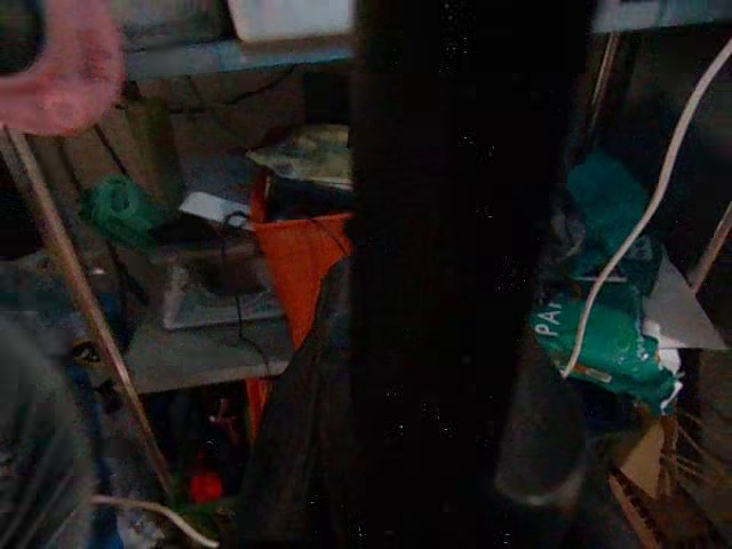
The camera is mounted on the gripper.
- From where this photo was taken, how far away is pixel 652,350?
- 54 cm
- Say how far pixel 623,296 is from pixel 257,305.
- 49 cm
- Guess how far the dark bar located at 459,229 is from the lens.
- 4 cm
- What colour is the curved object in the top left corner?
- Pink
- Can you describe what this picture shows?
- It shows a dim, cluttered storage area with shelves, bags, an orange container and loose cables, partly blocked by a wide dark upright shape in front.
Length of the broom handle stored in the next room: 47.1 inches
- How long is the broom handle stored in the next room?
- 47.1 inches
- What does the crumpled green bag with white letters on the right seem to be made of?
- It seems to be made of thin plastic.
